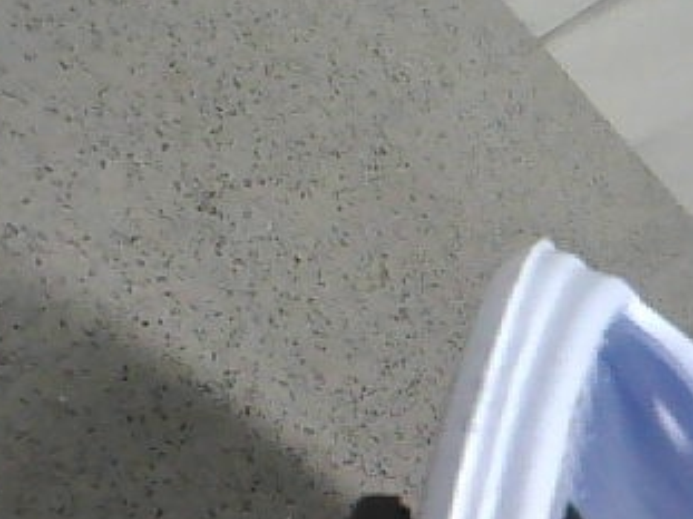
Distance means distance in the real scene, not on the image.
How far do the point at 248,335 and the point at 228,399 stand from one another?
2.3 centimetres

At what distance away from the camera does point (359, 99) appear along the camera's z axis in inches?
16.64

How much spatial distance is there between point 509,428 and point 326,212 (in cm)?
28.3

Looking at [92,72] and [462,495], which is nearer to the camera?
[462,495]

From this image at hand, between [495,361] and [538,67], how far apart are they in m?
0.464

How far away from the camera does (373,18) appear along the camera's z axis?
449 millimetres

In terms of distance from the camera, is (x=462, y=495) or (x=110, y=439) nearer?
(x=462, y=495)

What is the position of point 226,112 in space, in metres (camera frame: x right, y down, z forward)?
(-0.039, -0.048, 0.363)

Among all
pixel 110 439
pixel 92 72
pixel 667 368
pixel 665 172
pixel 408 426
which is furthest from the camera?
pixel 665 172

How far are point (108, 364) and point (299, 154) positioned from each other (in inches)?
4.68

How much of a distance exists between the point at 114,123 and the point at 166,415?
0.282 feet

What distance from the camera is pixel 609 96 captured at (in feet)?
1.920

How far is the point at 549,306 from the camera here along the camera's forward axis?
0.117 meters

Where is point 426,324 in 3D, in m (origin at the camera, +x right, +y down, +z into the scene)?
(0.030, 0.024, 0.405)

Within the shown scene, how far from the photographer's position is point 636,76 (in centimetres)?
57.2

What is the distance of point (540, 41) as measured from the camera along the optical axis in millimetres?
562

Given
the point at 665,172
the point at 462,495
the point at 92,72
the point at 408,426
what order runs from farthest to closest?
the point at 665,172
the point at 408,426
the point at 92,72
the point at 462,495

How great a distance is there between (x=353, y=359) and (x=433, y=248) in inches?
2.99

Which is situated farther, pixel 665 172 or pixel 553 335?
pixel 665 172

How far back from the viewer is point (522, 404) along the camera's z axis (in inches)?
4.13

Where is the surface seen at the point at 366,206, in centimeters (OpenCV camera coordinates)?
(0.7, -2.0, 40.2)

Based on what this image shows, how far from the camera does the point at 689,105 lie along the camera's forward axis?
1.906ft

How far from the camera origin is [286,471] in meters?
0.328
